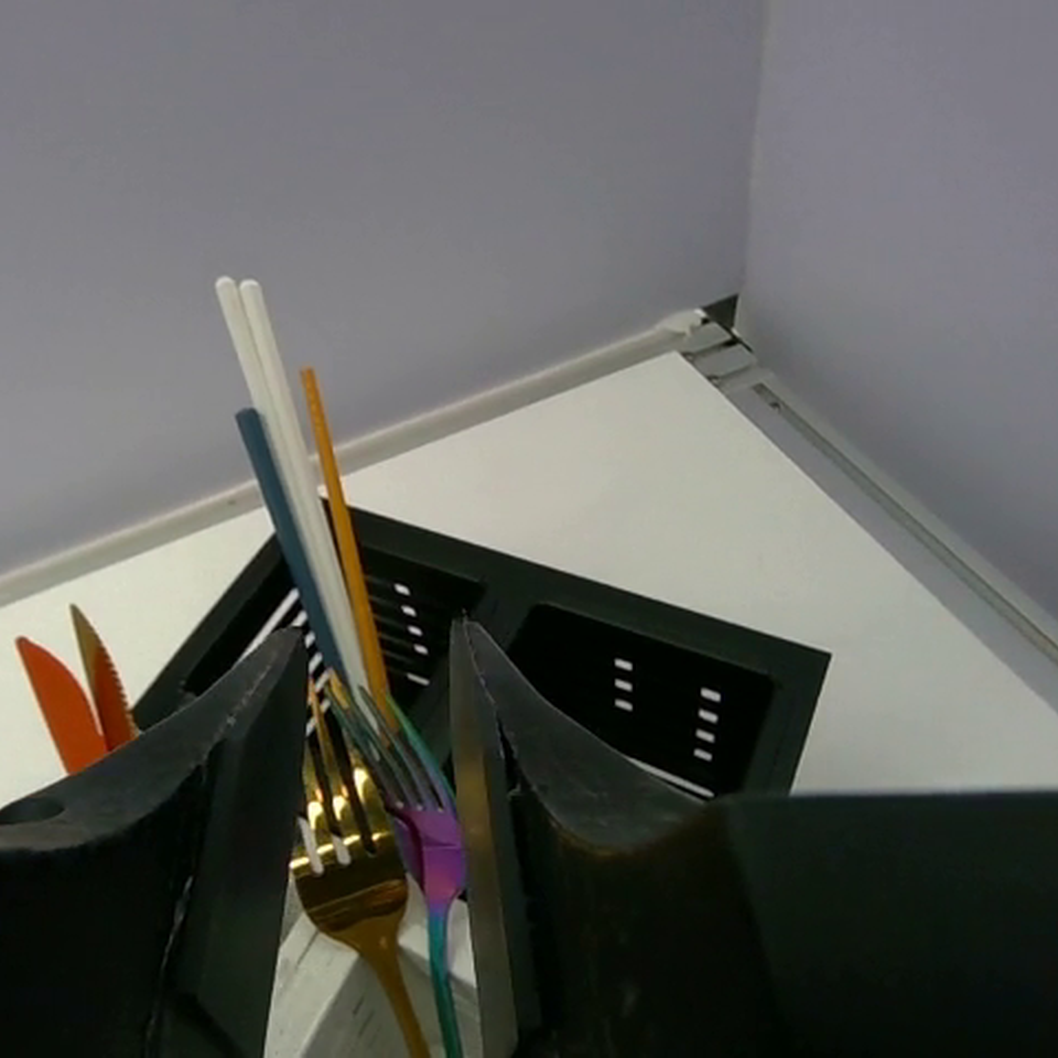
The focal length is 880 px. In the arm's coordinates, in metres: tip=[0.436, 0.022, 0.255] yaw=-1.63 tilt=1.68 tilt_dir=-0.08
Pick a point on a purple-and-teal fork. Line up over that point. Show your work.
Purple-and-teal fork: at (430, 847)
Where the gripper would land: (537, 1052)
Error right in the picture ≈ -0.007 m
Error up in the picture ≈ 0.006 m
Picture right, in the arm's axes = (cos(yaw), sin(yaw)) = (cos(-1.63), sin(-1.63)) = (-0.059, -0.998)
Picture up, in the arm's axes = (-sin(yaw), cos(yaw)) = (0.998, -0.059)
Move = error right × picture right + error up × picture up = -0.007 × (-0.059, -0.998) + 0.006 × (0.998, -0.059) = (0.006, 0.007) m
Goal = tip + move = (0.436, 0.022) + (0.006, 0.007) = (0.442, 0.029) m
Length of the move = √(0.006² + 0.007²) = 0.009 m
Lined up before moving (within 0.02 m)? 0.009 < 0.02, so yes
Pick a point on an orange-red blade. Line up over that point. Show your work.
Orange-red blade: at (47, 691)
Where the gripper would land: (537, 1052)
Error right in the picture ≈ -0.111 m
Error up in the picture ≈ 0.052 m
Picture right, in the arm's axes = (cos(yaw), sin(yaw)) = (cos(-1.63), sin(-1.63)) = (-0.059, -0.998)
Picture up, in the arm's axes = (-sin(yaw), cos(yaw)) = (0.998, -0.059)
Move = error right × picture right + error up × picture up = -0.111 × (-0.059, -0.998) + 0.052 × (0.998, -0.059) = (0.058, 0.108) m
Goal = tip + move = (0.436, 0.022) + (0.058, 0.108) = (0.494, 0.130) m
Length of the move = √(0.058² + 0.108²) = 0.123 m
Lined up before moving (within 0.02 m)? 0.123 ≥ 0.02, so no
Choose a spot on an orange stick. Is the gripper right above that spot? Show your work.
Orange stick: at (336, 490)
Where the gripper would land: (537, 1052)
Error right in the picture ≈ -0.037 m
Error up in the picture ≈ 0.136 m
Picture right, in the arm's axes = (cos(yaw), sin(yaw)) = (cos(-1.63), sin(-1.63)) = (-0.059, -0.998)
Picture up, in the arm's axes = (-sin(yaw), cos(yaw)) = (0.998, -0.059)
Move = error right × picture right + error up × picture up = -0.037 × (-0.059, -0.998) + 0.136 × (0.998, -0.059) = (0.138, 0.029) m
Goal = tip + move = (0.436, 0.022) + (0.138, 0.029) = (0.574, 0.051) m
Length of the move = √(0.138² + 0.029²) = 0.141 m
Lined up (within 0.02 m)? 0.141 ≥ 0.02, so no
